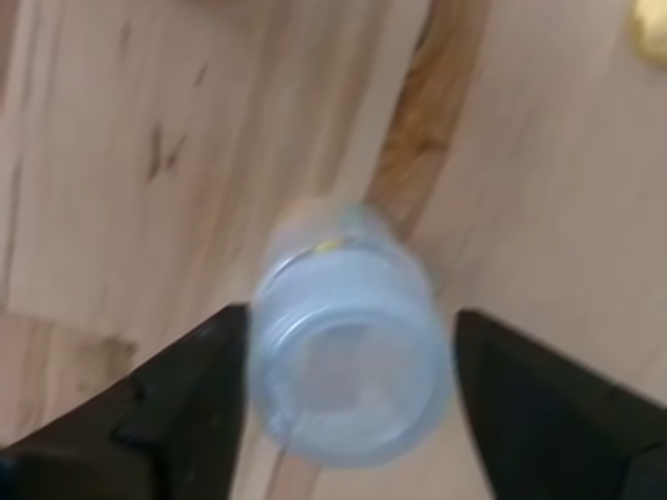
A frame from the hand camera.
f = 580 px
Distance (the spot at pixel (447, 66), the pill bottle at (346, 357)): 0.079 m.
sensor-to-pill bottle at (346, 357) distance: 0.090 m.
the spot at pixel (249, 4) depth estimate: 0.128 m.
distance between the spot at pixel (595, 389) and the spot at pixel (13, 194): 0.131 m.
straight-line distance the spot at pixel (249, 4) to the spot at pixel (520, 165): 0.075 m.
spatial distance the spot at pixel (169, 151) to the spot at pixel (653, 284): 0.129 m.
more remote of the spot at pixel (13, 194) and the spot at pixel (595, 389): The spot at pixel (13, 194).
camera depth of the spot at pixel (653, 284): 0.153 m.
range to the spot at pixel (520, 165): 0.142 m.
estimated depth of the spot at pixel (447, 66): 0.135 m.
